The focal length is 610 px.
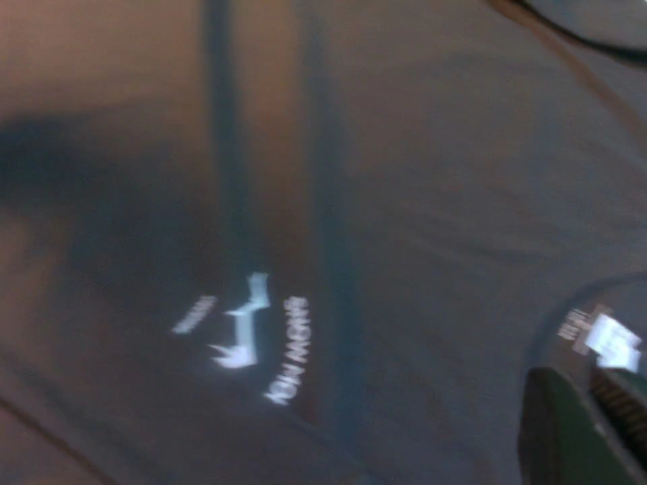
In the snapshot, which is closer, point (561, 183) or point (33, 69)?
point (561, 183)

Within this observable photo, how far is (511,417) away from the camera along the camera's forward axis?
0.302 metres

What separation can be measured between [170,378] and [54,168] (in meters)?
0.164

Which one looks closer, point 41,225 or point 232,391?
point 232,391

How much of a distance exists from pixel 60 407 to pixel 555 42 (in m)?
0.375

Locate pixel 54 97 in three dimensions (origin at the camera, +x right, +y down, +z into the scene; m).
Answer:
(-0.181, -0.098, 0.427)

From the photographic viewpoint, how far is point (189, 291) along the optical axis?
0.353m

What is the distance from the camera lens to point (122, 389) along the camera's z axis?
333mm

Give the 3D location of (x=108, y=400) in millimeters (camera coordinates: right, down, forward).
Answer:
(-114, 84, 331)

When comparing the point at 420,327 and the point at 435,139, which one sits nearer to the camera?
the point at 420,327

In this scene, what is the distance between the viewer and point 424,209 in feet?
1.179

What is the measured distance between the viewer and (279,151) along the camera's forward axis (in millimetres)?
387

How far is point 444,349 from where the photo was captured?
321 millimetres

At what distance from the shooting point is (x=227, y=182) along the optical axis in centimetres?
38.1

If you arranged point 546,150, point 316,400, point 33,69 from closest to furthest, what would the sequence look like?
point 316,400
point 546,150
point 33,69

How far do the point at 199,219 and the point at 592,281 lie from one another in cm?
22.8

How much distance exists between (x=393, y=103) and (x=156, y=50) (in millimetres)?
169

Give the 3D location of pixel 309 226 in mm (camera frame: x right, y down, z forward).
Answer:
(-9, -9, 363)

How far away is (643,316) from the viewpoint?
1.032 ft

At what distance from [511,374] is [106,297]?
0.230m

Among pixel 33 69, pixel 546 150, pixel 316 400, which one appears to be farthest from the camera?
pixel 33 69

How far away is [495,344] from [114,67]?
313 mm

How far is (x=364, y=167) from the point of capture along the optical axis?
377 mm
